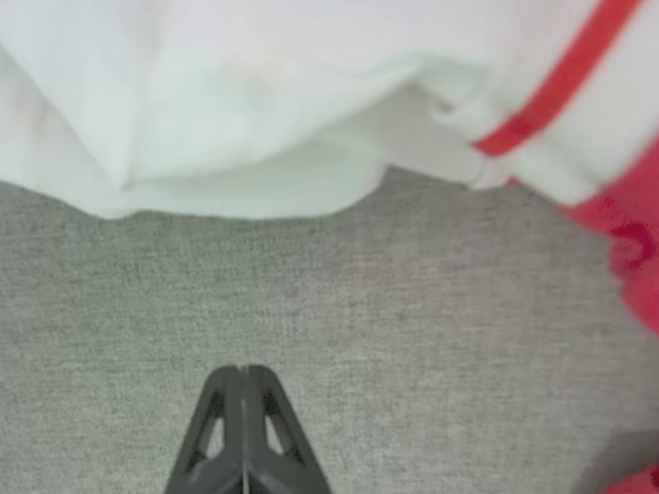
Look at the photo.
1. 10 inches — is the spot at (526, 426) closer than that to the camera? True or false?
true
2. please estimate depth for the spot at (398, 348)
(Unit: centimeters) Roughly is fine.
12 centimeters
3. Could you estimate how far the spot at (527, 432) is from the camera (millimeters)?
131 millimeters
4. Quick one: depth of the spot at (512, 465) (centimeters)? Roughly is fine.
13 centimeters
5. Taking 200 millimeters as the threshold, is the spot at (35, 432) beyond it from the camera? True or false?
false
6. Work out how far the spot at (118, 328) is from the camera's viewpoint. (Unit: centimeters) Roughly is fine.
12 centimeters
